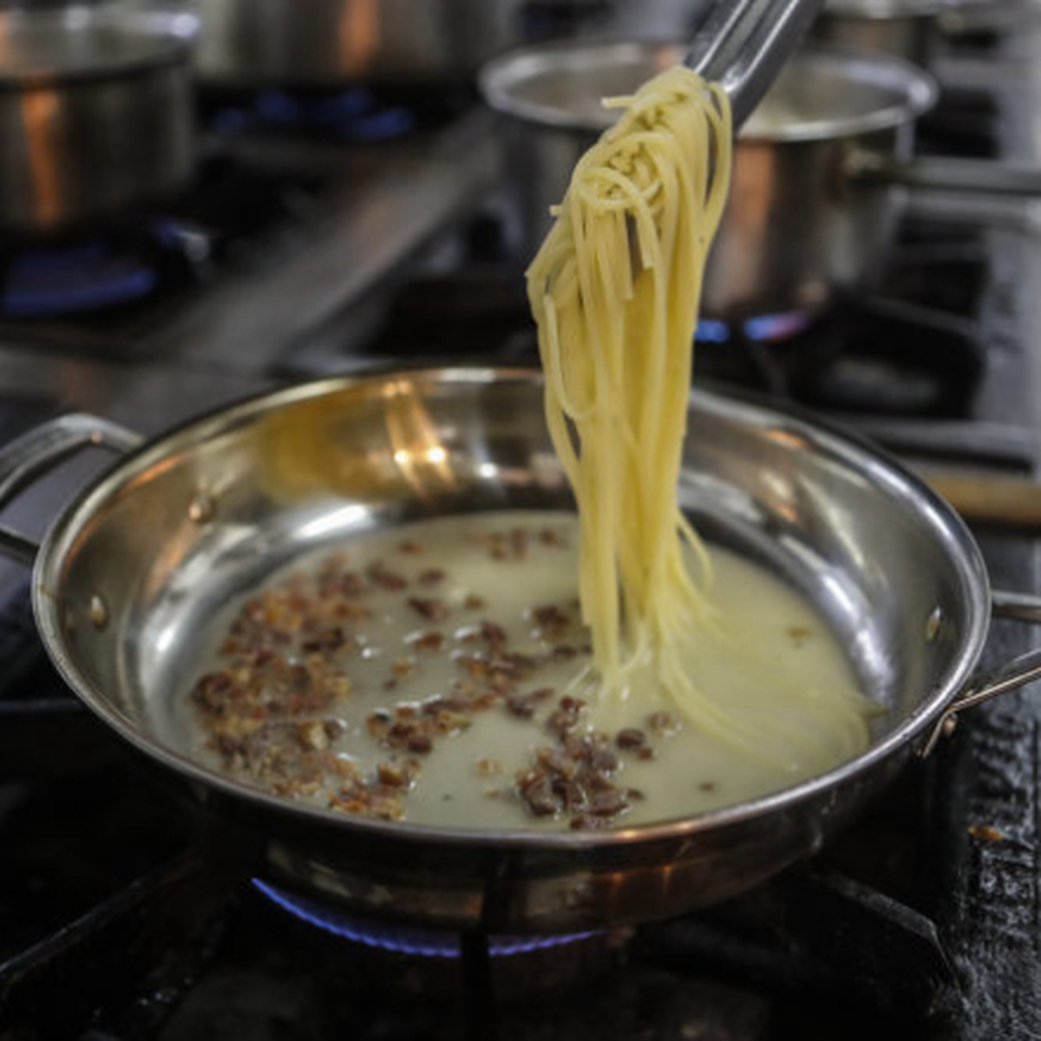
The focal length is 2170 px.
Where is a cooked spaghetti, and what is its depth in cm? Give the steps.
Position in the image: (636, 374)
Edge pixels: (622, 695), (650, 81)
Span in the image = √((650 − 622)² + (695 − 81)²) = 615 px
True span ≈ 21.7 cm
Depth = focal length × true span ÷ span in the image = 2170 × 21.7 ÷ 615 = 76.6 cm
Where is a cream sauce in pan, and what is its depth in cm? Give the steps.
Position in the image: (508, 688)
Edge pixels: (201, 669), (872, 706)
Span in the image = √((872 − 201)² + (706 − 669)²) = 672 px
True span ≈ 22.8 cm
Depth = focal length × true span ÷ span in the image = 2170 × 22.8 ÷ 672 = 73.6 cm
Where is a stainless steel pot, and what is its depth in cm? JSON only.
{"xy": [777, 164], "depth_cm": 88.4}
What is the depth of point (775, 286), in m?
0.92
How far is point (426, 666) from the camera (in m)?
0.76
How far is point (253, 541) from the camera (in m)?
0.83
